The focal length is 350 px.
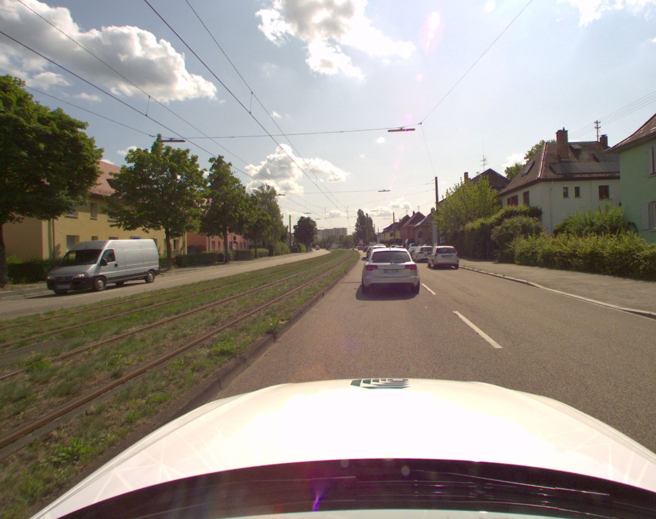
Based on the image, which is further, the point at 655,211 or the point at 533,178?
the point at 533,178

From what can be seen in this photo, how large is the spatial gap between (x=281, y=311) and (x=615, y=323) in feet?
21.6

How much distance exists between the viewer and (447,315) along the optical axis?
7423mm

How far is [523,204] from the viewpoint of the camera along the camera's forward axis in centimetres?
3261

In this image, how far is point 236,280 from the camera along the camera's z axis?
1640 cm

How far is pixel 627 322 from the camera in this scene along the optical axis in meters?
6.07

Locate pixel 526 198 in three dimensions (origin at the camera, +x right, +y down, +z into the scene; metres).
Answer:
(19.68, -5.96, 32.26)

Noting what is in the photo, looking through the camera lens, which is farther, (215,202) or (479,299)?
(215,202)

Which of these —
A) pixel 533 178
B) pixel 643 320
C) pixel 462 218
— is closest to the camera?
pixel 643 320

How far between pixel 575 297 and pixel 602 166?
28.7 meters

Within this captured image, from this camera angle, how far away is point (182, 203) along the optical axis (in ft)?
113

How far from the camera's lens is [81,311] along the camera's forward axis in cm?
933

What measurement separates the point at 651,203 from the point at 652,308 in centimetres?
1517

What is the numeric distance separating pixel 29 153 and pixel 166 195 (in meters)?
19.8

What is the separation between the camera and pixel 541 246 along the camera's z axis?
741 inches

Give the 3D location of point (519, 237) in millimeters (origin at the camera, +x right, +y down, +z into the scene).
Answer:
(13969, -1544, 23833)

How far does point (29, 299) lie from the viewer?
1600cm

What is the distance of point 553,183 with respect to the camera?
1110 inches

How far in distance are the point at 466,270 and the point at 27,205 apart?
22138mm

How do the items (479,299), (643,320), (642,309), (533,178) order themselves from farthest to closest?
(533,178), (479,299), (642,309), (643,320)

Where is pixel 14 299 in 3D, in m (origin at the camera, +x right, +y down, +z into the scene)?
(-13.05, 1.62, 16.97)

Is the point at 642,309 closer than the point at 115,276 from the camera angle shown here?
Yes

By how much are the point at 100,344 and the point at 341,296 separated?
644 centimetres
